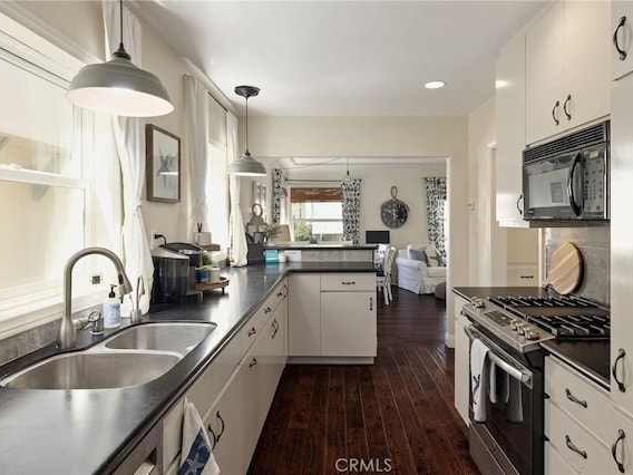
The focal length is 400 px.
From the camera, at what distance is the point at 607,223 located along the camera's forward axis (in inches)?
72.9

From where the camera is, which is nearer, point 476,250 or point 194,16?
point 194,16

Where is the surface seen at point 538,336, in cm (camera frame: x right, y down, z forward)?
(85, 38, 152)

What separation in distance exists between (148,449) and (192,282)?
151 centimetres

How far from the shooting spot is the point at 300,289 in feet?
12.0

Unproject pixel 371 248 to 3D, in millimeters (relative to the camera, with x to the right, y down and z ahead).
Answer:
(610, 116, 4417)

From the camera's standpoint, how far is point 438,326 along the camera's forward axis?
5091mm

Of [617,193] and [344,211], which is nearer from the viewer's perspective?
[617,193]

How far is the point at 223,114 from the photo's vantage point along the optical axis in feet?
12.6

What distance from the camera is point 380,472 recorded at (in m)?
2.15

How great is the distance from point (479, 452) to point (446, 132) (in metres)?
3.15

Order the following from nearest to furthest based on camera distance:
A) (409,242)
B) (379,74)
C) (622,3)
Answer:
1. (622,3)
2. (379,74)
3. (409,242)

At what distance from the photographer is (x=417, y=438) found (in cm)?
247

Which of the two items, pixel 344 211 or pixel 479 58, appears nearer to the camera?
pixel 479 58

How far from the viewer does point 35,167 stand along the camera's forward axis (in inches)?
67.8

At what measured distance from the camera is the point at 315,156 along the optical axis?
14.2 ft

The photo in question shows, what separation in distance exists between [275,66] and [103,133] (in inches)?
54.2

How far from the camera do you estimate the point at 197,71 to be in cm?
301

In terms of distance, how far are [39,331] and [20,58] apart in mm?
1056

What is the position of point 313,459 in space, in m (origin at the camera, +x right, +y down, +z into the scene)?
(-0.01, 1.25, 2.28)

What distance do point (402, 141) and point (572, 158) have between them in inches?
104

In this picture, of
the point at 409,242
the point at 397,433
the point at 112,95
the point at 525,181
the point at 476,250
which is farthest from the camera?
the point at 409,242

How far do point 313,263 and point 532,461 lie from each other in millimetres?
2966
